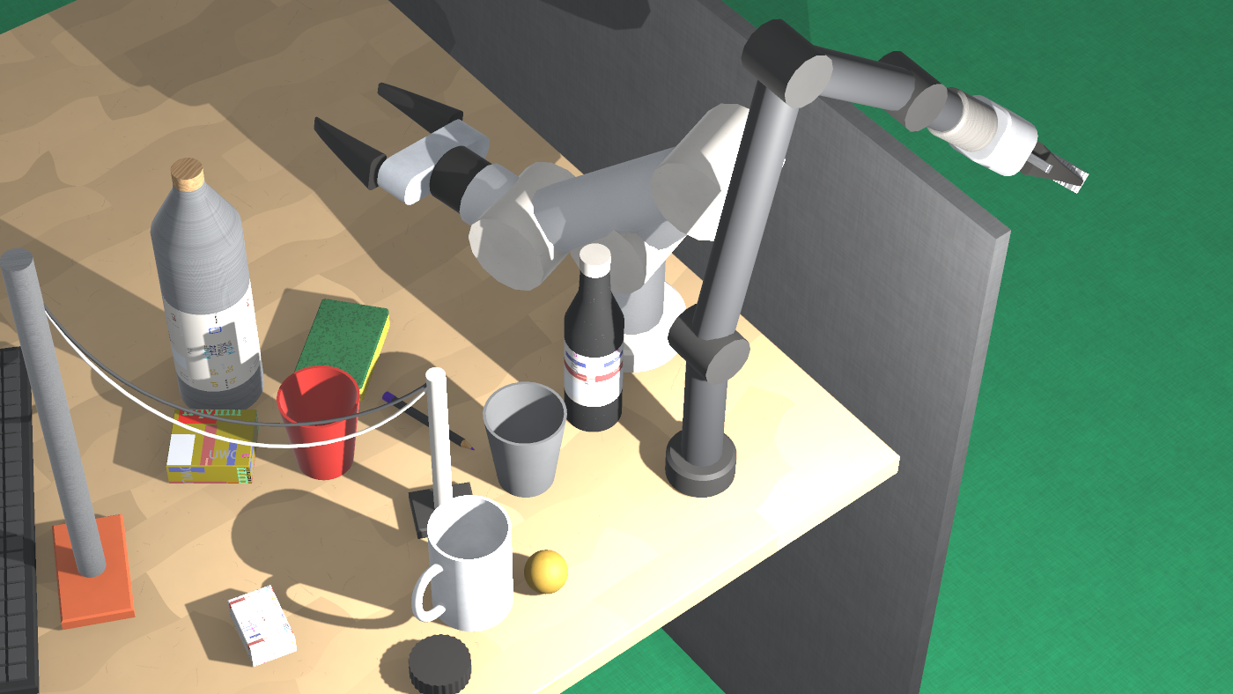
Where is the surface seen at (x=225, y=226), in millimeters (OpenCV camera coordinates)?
(-376, -115, 2274)

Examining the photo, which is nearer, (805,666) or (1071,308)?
(805,666)

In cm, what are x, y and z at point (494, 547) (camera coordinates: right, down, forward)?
(-11.7, 19.3, 228.0)

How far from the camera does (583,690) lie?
3243 millimetres

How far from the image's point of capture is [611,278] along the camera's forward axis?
2.399 meters

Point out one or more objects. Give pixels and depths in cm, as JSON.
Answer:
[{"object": "bottle", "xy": [207, 294], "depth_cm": 230.4}, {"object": "mug", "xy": [468, 581], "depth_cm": 220.6}]

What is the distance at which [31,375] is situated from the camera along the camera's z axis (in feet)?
6.779

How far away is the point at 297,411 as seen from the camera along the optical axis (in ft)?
7.806

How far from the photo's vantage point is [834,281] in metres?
2.512

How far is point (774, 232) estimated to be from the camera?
2564 millimetres

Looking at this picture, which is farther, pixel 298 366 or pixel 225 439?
pixel 298 366

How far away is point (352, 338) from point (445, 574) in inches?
14.51

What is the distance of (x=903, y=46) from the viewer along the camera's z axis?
4.151m

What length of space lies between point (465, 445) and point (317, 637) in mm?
267

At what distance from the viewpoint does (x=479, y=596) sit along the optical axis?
2225 mm

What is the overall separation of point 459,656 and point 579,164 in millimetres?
820

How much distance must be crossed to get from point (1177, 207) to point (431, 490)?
1926mm
